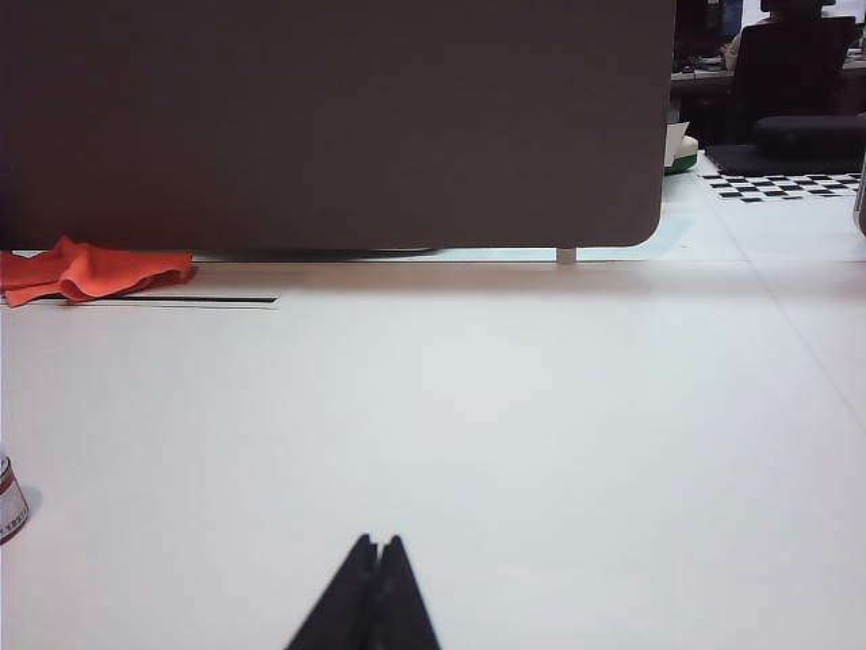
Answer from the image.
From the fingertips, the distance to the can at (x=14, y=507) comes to 37.3 cm.
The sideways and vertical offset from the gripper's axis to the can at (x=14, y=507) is 24.9 cm left and 20.4 cm down.
